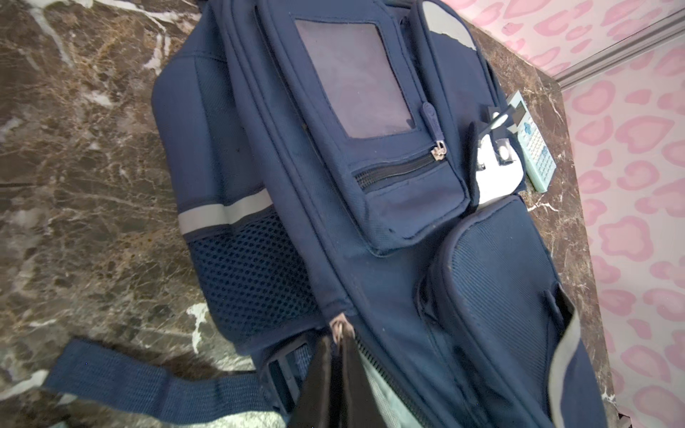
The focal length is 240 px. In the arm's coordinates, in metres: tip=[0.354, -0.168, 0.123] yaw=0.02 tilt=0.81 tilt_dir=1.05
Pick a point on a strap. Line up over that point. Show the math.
Strap: at (96, 373)
Going straight down, the gripper lands at: (335, 348)
Offset right in the image: about -0.100 m
Offset up in the image: about -0.027 m
Image right, in the arm's axes = (cos(yaw), sin(yaw)) = (cos(0.02), sin(0.02)) = (1.000, 0.020)
Image up, in the arm's axes = (-sin(yaw), cos(yaw)) = (-0.020, 1.000)
Move = offset right * image right + offset up * image up = -0.100 * (1.000, 0.020) + (-0.027) * (-0.020, 1.000) = (-0.099, -0.029) m
Target = tip + move = (0.354, -0.168) + (-0.099, -0.029) = (0.255, -0.197) m
Distance to move = sqrt((-0.099)^2 + (-0.029)^2) = 0.103 m
Lined up already (within 0.02 m)? 0.103 >= 0.02, so no
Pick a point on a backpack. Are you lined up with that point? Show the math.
Backpack: at (334, 112)
Going straight down, the gripper lands at: (335, 348)
Offset right in the image: about 0.010 m
Offset up in the image: about 0.112 m
Image right, in the arm's axes = (cos(yaw), sin(yaw)) = (cos(0.02), sin(0.02)) = (1.000, 0.020)
Image up, in the arm's axes = (-sin(yaw), cos(yaw)) = (-0.020, 1.000)
Move = offset right * image right + offset up * image up = 0.010 * (1.000, 0.020) + 0.112 * (-0.020, 1.000) = (0.008, 0.112) m
Target = tip + move = (0.354, -0.168) + (0.008, 0.112) = (0.362, -0.056) m
Distance to move = sqrt(0.008^2 + 0.112^2) = 0.112 m
Lined up (within 0.02 m)? 0.112 >= 0.02, so no
